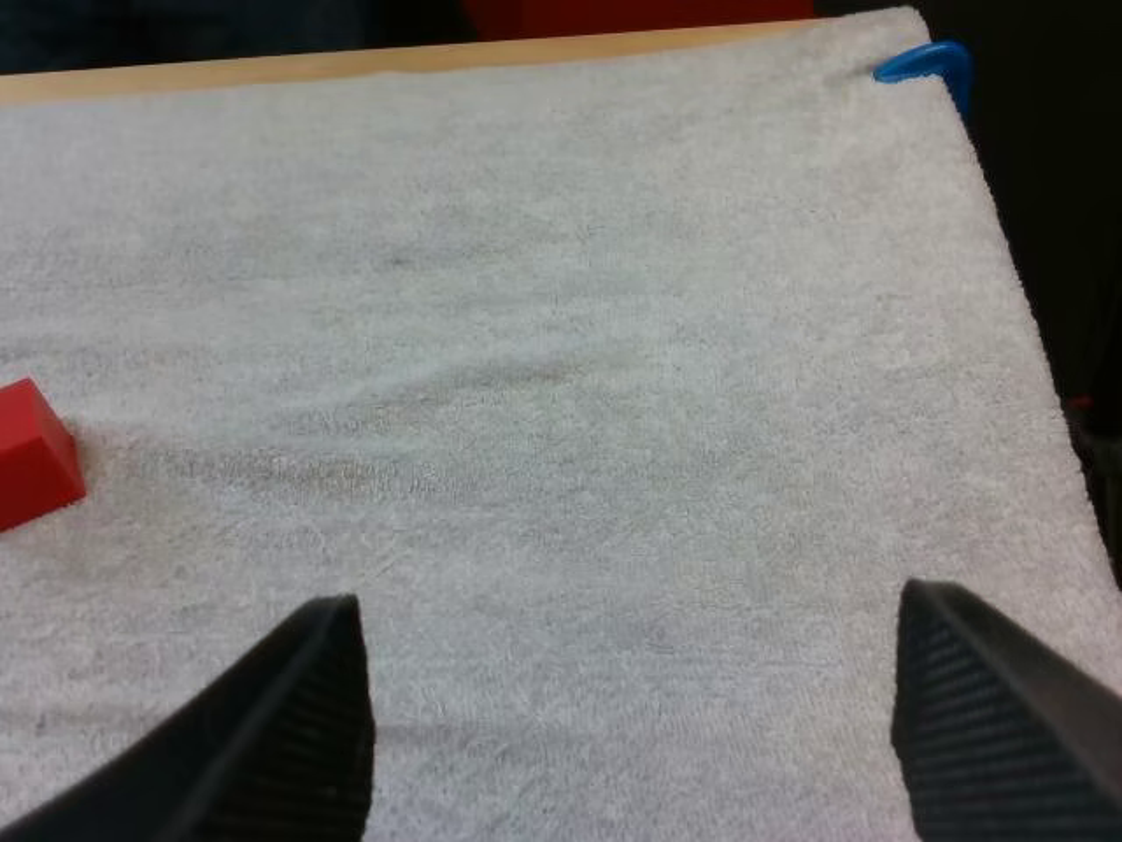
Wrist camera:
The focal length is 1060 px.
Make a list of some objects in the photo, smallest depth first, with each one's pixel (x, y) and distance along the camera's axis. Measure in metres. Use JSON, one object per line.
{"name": "red block", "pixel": [41, 474], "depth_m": 0.432}
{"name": "white towel", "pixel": [628, 407], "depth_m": 0.457}
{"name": "blue plastic clip", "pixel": [949, 60], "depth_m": 0.620}

